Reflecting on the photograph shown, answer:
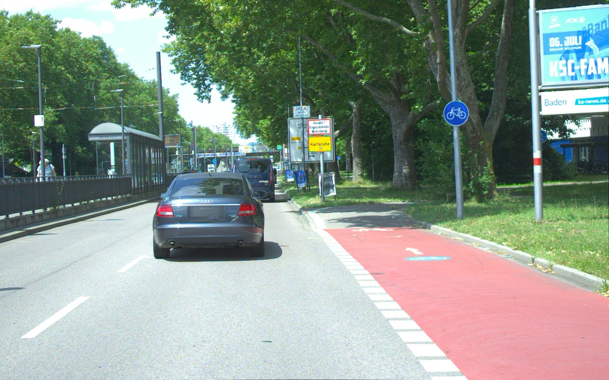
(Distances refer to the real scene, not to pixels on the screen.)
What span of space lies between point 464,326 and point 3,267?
8.83 meters

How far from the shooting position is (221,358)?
859cm

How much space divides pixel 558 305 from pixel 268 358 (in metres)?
4.29

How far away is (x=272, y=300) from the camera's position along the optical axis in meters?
12.2

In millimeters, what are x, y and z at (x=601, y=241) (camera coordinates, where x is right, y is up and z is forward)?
(4911, -900, 17861)

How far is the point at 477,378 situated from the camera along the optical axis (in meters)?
7.76

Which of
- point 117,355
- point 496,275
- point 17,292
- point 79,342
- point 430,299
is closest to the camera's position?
point 117,355

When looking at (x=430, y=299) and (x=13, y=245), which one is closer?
(x=430, y=299)

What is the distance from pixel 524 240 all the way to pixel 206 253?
5578 mm

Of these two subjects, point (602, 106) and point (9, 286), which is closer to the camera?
point (9, 286)

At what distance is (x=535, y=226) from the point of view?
21.4m

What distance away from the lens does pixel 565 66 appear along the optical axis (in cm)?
2167

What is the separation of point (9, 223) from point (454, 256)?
11.1 m

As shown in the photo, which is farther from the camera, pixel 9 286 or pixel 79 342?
pixel 9 286

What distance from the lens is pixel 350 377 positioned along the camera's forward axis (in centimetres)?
783

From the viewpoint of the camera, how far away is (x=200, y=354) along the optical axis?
873 centimetres

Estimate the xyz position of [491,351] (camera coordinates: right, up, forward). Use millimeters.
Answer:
(1520, -1330, 8752)

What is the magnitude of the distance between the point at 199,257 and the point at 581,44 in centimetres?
891

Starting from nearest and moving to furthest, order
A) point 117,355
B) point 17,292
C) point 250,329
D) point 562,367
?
point 562,367 < point 117,355 < point 250,329 < point 17,292

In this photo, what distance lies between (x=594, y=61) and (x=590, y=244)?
5714 mm

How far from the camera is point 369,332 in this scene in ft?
32.3

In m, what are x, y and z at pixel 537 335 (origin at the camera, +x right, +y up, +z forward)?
(2.07, -1.31, 9.57)

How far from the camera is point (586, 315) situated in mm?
11018
